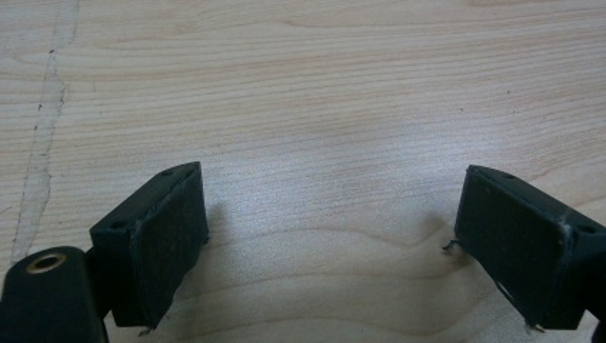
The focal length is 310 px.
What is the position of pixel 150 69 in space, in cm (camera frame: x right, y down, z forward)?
(-6.7, -4.5, 13.5)

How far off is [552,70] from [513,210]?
3.96 inches

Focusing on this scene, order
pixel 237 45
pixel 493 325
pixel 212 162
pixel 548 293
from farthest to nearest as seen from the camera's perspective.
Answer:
1. pixel 237 45
2. pixel 212 162
3. pixel 493 325
4. pixel 548 293

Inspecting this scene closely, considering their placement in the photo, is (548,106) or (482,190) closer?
(482,190)

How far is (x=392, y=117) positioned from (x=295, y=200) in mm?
52

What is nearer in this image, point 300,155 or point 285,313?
point 285,313

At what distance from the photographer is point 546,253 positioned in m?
0.063

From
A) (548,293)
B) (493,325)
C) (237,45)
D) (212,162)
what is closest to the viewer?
(548,293)

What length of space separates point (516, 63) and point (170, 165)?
0.151 metres

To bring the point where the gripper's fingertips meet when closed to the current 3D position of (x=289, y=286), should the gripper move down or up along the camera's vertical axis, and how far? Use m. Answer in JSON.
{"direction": "down", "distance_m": 0.028}

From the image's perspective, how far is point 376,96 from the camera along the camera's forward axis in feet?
0.421

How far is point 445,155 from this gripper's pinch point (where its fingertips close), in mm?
46

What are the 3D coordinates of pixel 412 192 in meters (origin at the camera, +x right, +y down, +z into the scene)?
(0.039, 0.007, 0.110)

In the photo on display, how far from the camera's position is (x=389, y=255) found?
101mm

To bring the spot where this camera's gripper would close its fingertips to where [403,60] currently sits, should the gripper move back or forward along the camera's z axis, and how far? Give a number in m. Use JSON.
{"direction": "forward", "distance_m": 0.023}

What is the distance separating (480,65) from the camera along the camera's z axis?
0.442ft

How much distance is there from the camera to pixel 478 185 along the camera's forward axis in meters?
0.081

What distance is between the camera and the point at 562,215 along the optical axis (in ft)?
0.204

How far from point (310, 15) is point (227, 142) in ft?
0.258

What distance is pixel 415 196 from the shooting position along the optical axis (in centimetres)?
10.9

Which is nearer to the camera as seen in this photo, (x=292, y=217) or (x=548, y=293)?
(x=548, y=293)

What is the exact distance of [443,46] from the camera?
14.0 cm

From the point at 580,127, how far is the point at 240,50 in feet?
0.467

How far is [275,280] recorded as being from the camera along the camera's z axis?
0.097 m

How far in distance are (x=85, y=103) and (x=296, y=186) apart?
0.096 meters

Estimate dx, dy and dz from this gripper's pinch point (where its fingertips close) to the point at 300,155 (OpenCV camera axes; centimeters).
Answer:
(-1.0, -1.4, 0.3)

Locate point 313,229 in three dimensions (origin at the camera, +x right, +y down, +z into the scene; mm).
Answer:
(4, 19, 104)
